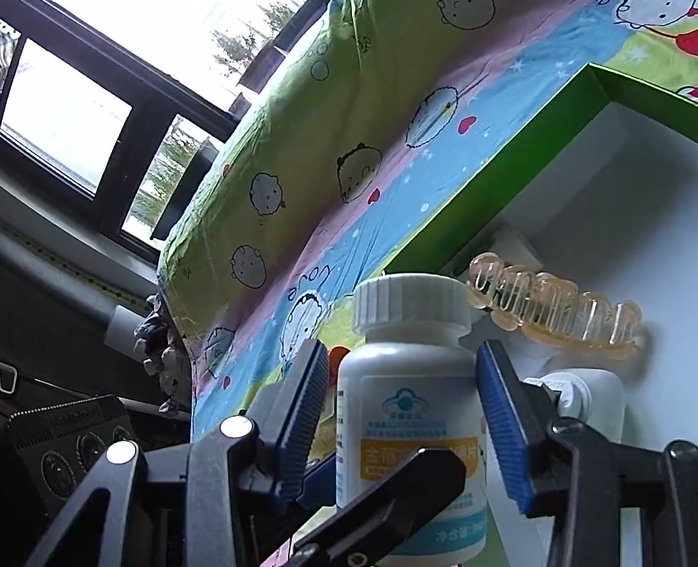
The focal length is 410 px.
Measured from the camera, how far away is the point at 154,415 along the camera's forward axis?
4.748 feet

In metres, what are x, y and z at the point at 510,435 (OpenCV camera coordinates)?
(0.035, 0.035, 0.082)

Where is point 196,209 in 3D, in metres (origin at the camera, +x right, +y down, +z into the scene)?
(-0.322, -0.147, 0.793)

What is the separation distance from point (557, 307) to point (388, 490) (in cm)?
14.2

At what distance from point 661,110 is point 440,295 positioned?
0.172m

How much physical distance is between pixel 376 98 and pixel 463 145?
0.749ft

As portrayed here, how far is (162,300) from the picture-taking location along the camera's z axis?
0.924 meters

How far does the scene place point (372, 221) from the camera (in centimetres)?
50.3

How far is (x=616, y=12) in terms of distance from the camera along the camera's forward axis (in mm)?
280

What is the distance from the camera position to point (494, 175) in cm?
24.2

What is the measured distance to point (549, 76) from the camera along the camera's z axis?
0.330 meters

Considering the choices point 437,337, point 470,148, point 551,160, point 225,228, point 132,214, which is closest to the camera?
point 437,337

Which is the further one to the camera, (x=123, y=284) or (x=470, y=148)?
(x=123, y=284)

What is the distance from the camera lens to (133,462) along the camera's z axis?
7.2 centimetres

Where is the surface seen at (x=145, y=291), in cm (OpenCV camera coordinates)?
(-84.6, 4.6, 153.3)

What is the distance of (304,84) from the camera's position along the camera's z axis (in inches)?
23.56

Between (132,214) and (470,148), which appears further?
(132,214)

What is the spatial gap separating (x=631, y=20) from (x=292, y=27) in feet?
3.843

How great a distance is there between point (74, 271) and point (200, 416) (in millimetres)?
1128

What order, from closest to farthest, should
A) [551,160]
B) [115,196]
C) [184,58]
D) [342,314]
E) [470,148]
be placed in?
[551,160]
[470,148]
[342,314]
[184,58]
[115,196]

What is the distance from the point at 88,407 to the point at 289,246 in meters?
0.571

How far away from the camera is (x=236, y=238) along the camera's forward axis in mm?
737

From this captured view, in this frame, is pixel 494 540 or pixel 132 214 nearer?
pixel 494 540
